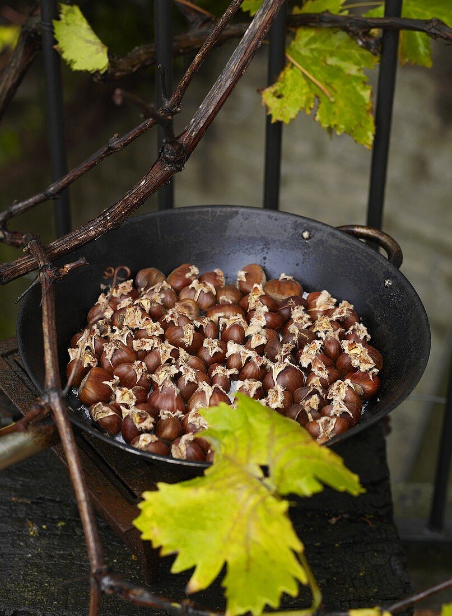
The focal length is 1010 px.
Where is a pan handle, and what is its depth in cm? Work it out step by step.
Pixel: (377, 239)
Opposite edges: (344, 225), (402, 257)
Size in the image = √((402 − 344)² + (257 − 225)²) = 66 px
Real size ≈ 5.8 cm
Distance from the camera = focal length × real size / size in the image = 1010 × 5.8 / 66 = 88.8 cm
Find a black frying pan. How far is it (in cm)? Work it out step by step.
Pixel: (229, 255)
Opposite edges: (36, 289), (414, 292)
Size in the image = √((414 − 36)² + (292 − 289)²) = 378 px
Real size ≈ 32.6 cm
Distance from the camera = focal length × real size / size in the image = 1010 × 32.6 / 378 = 87.1 cm
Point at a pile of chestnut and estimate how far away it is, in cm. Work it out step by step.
Pixel: (217, 352)
Opposite edges: (69, 362), (380, 355)
Size in the image = √((380 − 69)² + (362 − 355)²) = 311 px
Real size ≈ 24.6 cm
Distance from the camera = focal length × real size / size in the image = 1010 × 24.6 / 311 = 79.9 cm
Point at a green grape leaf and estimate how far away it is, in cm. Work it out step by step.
Pixel: (276, 449)
Opposite edges: (202, 411), (359, 492)
Size in the image = √((359 − 202)² + (492 − 411)²) = 177 px
Real size ≈ 10.9 cm
Distance from the camera = focal length × real size / size in the image = 1010 × 10.9 / 177 = 62.2 cm
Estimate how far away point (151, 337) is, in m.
0.812
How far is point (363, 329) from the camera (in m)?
0.828
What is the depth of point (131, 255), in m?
0.885
